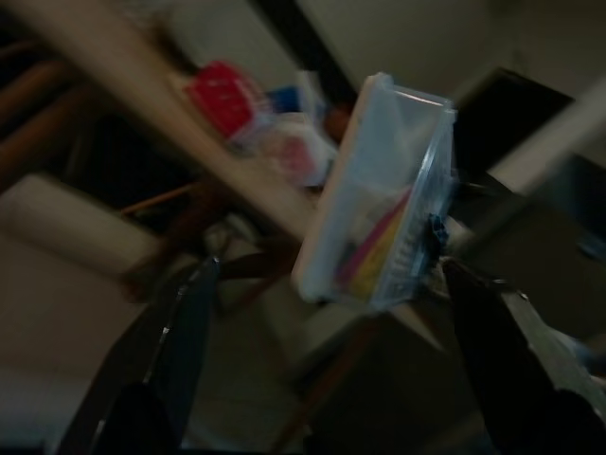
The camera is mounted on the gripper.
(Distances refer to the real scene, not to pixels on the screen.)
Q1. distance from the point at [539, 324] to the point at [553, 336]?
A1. around 0.3 cm

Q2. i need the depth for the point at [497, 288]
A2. around 8.5 cm

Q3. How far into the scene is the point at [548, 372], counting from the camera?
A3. around 6.7 cm

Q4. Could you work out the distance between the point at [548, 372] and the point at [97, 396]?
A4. around 7.8 cm

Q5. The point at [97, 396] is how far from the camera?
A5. around 6.3 cm

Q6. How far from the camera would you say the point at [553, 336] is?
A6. around 7.2 cm

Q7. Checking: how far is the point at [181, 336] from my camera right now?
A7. around 7.9 cm

